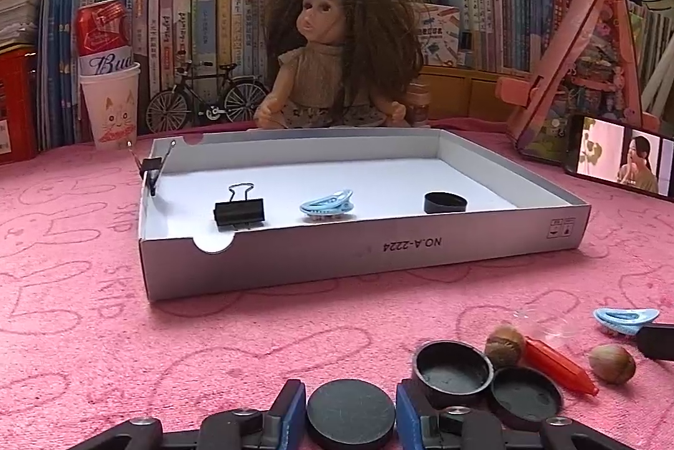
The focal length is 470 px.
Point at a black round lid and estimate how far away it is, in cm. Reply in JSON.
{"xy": [351, 415], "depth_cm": 15.9}
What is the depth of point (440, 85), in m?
0.645
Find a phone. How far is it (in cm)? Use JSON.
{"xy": [607, 151], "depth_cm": 48.8}
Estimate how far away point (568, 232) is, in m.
0.308
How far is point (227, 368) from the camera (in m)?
0.191
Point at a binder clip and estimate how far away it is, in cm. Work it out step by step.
Location: (233, 213)
Opposite edges: (214, 207), (263, 203)
Apparent size = √((263 - 214)² + (207 - 203)²) = 49 px
Physical size ≈ 3.3 cm
Distance from the camera = focal length × physical size / apparent size = 470 × 3.3 / 49 = 31.7 cm
